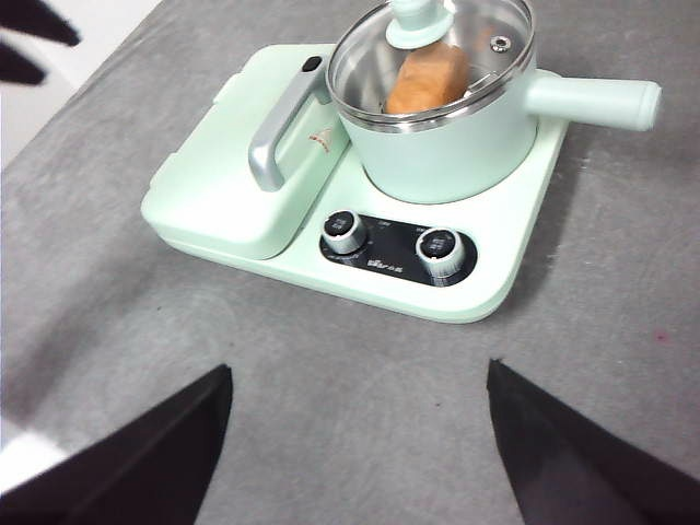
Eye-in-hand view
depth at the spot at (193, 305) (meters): 0.50
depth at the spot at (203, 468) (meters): 0.11
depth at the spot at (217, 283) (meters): 0.51
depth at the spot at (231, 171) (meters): 0.46
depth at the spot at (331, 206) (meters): 0.44
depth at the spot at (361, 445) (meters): 0.37
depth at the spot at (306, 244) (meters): 0.42
